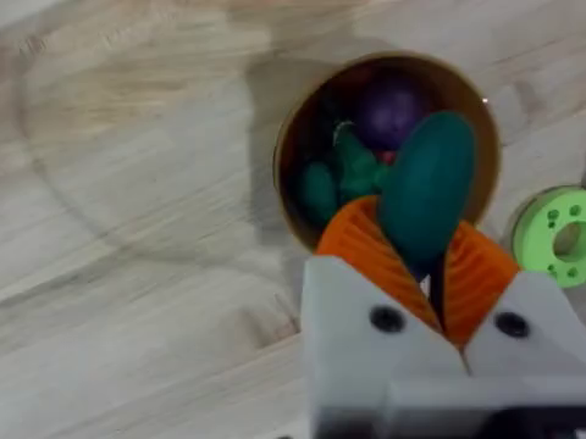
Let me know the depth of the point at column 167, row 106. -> Around 34.8 cm.
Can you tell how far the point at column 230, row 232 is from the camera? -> Approximately 37.0 cm.
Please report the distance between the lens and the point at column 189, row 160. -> About 35.7 cm.
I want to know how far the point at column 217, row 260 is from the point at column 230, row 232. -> Close to 2.6 cm.
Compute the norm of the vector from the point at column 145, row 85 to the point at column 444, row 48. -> Looks like 23.9 cm.
